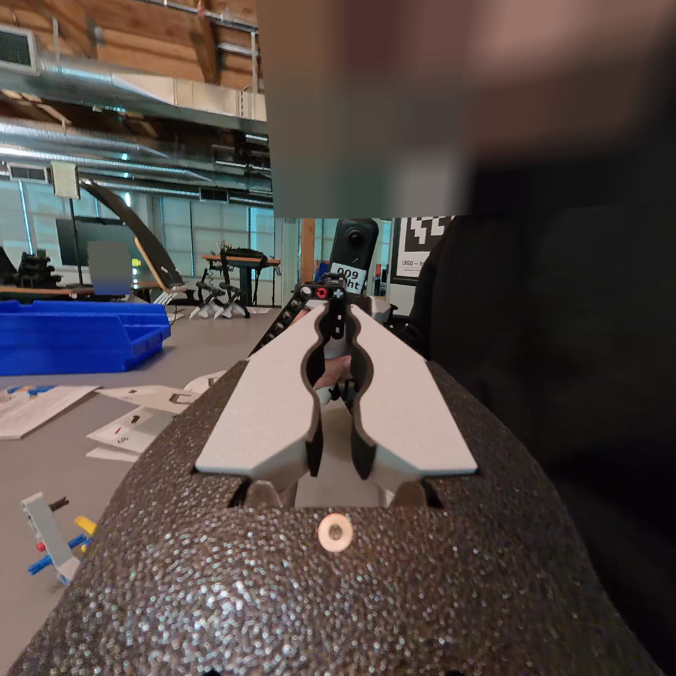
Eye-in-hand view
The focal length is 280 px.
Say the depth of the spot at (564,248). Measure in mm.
223 mm.
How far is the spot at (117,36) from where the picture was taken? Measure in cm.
312.4 cm.
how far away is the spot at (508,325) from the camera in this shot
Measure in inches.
10.5 in.
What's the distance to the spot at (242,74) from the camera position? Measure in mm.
3473 mm.
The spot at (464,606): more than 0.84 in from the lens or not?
Yep.
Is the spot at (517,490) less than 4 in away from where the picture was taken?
Yep.
